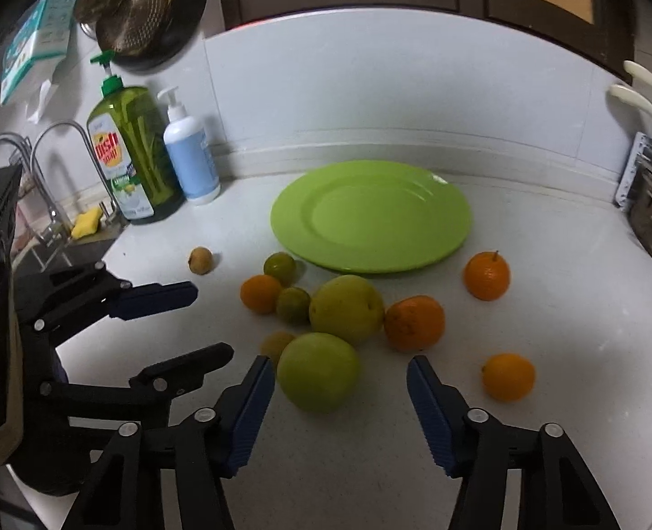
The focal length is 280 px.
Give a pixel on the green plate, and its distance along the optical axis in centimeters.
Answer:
(455, 241), 24.0 centimeters

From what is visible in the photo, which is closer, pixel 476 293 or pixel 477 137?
pixel 476 293

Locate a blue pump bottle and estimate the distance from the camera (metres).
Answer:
(190, 155), 0.336 metres

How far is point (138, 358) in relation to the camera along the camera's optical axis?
20.7cm

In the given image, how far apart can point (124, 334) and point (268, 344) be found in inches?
7.05

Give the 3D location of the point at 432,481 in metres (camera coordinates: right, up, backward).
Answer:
(0.062, -0.128, -0.121)

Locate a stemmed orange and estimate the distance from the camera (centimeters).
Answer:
(486, 276), 19.6 centimeters

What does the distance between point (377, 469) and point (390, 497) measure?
0.067 ft

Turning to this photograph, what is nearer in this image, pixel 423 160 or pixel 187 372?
pixel 187 372

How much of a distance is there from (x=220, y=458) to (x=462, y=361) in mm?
176

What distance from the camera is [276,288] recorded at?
0.722 ft

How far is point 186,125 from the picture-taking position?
1.027 feet

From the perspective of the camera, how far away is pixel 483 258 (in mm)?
202

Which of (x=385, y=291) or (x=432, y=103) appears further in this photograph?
(x=432, y=103)

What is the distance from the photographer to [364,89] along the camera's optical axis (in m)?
0.330

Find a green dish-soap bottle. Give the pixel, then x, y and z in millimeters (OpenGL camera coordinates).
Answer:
(131,155), at (-273, 158, -300)

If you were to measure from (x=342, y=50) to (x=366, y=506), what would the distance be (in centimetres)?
46.4

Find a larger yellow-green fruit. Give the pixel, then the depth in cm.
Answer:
[347, 309], 17.3 cm

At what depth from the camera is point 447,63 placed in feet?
0.913

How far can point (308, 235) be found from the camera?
0.917ft

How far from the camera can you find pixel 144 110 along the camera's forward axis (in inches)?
11.30

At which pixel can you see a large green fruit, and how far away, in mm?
[319,371], 142 mm

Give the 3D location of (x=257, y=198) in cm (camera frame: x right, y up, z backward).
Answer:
(-9.6, 9.5, -38.0)
